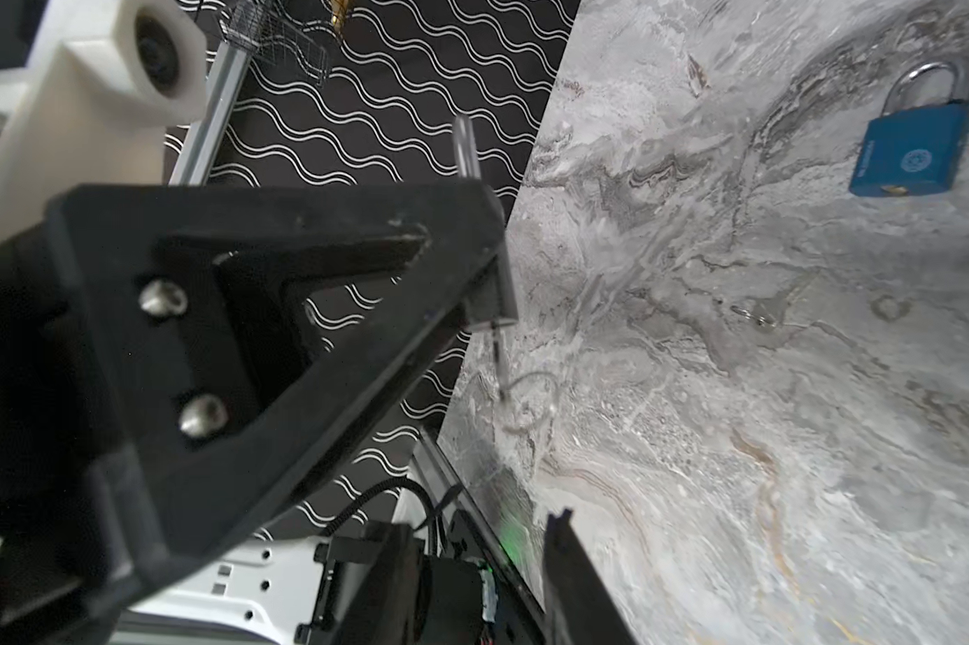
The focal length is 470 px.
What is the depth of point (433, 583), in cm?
37.4
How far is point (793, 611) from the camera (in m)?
0.21
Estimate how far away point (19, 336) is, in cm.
8.2
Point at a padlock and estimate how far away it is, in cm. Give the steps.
Location: (915, 140)
Edges: (897, 196), (941, 56)
Size in the image = √((941 - 897)² + (196 - 56)²) = 147 px
True size ≈ 6.5 cm
Distance from the camera = focal length × true size / size in the image = 470 × 6.5 / 147 = 20.8 cm
